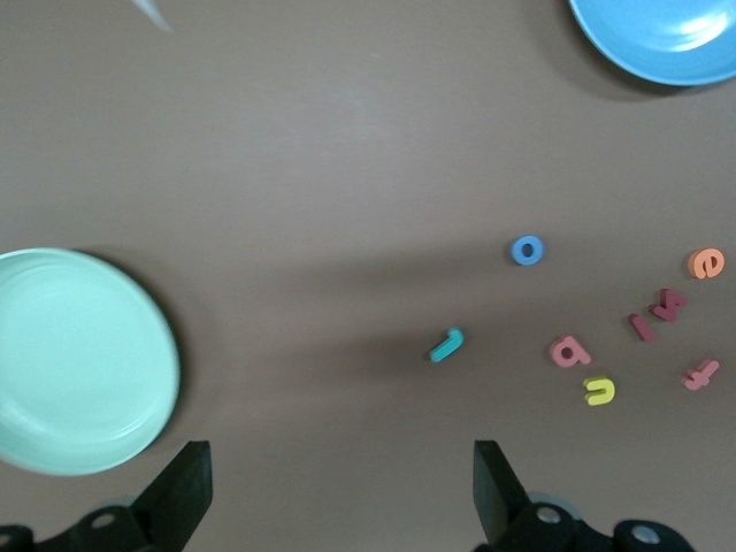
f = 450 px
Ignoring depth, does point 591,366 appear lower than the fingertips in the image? No.
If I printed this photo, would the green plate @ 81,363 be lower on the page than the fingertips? No.
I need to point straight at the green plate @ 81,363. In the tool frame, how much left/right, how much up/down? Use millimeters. Left by 244 millimeters, then down by 30 millimeters.
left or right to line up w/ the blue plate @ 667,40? Right.
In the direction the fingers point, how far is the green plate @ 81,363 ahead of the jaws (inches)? Around 8.6 inches.
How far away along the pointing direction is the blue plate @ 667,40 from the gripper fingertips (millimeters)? Around 195 millimeters.
